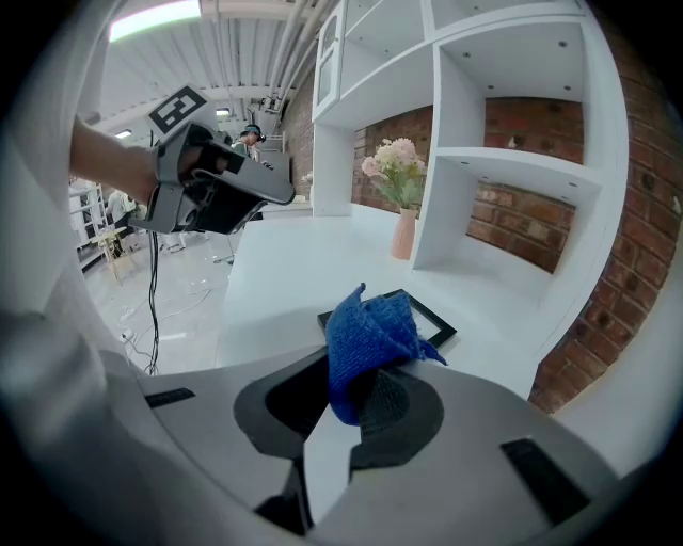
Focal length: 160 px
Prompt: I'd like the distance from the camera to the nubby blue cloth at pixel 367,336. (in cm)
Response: 7.6 cm, roughly.

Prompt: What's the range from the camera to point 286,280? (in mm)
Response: 302 mm, roughly.

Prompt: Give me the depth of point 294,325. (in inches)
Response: Approximately 8.1 in.

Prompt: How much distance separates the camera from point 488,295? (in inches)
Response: It's 10.5 in away.

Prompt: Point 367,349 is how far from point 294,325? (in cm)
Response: About 15.7 cm apart.

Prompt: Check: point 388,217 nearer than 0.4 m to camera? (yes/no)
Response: no

